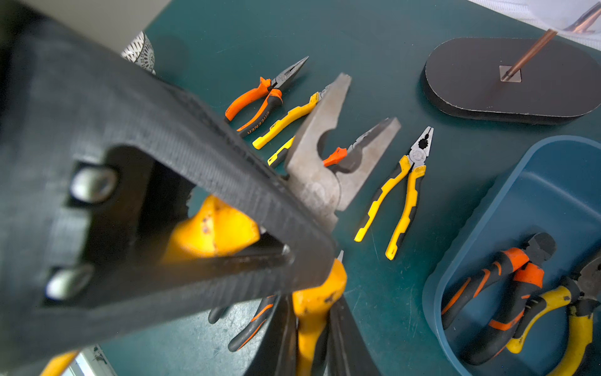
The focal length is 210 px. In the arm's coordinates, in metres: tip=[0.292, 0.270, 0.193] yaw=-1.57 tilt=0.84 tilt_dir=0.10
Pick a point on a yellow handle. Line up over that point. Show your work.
Yellow handle: pixel (312, 305)
Where the gripper would land: (317, 306)
Offset right in the image ≈ 0.000 m
Offset up in the image ≈ 0.003 m
Image right, in the arm's axes = (cos(yaw), sin(yaw)) = (cos(-1.57), sin(-1.57)) = (0.001, -1.000)
Image up, in the arm's axes = (-sin(yaw), cos(yaw)) = (1.000, 0.001)
Move = offset right · image right + offset up · image up = 0.000 · (0.001, -1.000) + 0.003 · (1.000, 0.001) = (0.003, 0.000) m
New position = tip + move = (0.292, 0.270) + (0.003, 0.000) = (0.295, 0.270) m
Distance to move = √(0.003² + 0.000²) = 0.003 m
Already lined up (within 0.02 m)? 0.003 < 0.02, so yes
